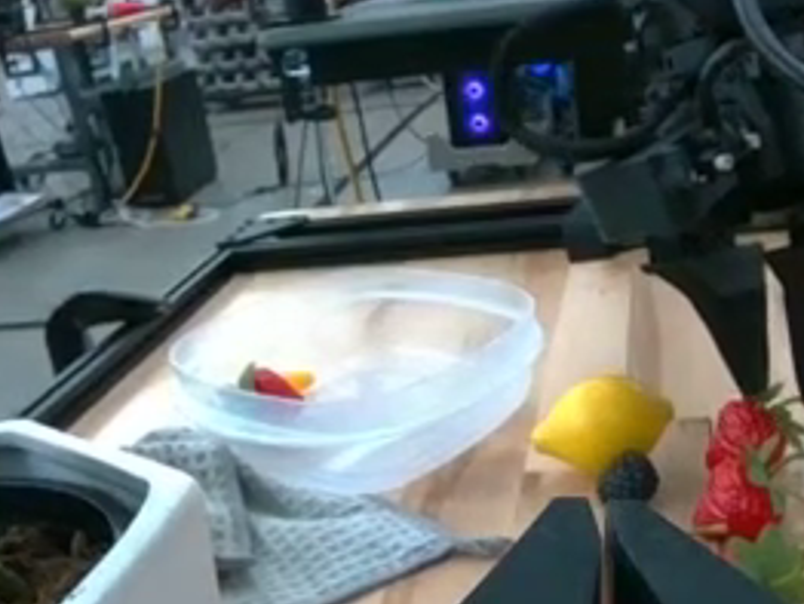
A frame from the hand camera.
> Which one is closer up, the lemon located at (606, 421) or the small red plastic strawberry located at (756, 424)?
small red plastic strawberry
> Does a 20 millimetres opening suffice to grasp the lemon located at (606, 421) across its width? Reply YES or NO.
NO
